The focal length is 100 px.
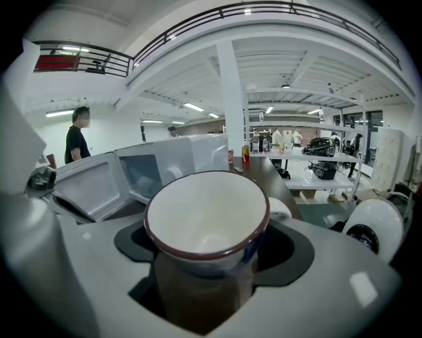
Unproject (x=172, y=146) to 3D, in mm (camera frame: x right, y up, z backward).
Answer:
(-65, 35, -169)

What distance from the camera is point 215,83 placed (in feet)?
7.59

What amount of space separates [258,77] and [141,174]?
3.19 meters

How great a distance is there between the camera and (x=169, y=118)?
462.1 cm

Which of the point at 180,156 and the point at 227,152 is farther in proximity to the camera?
the point at 227,152

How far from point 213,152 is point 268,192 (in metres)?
0.32

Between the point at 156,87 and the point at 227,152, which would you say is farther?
the point at 156,87

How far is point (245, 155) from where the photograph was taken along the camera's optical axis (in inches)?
32.46

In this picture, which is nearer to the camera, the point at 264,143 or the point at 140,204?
the point at 140,204

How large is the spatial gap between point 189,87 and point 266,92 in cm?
244.4

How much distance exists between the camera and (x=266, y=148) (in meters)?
1.19

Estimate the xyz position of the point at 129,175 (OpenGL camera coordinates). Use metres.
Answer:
(-0.373, -0.045, -0.394)

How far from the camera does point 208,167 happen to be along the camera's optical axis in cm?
22.1

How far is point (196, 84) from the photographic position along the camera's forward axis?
7.573 ft

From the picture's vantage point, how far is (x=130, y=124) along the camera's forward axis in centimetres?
293.7

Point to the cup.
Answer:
(206, 218)

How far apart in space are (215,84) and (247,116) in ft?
7.21

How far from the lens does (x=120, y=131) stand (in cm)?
263.6
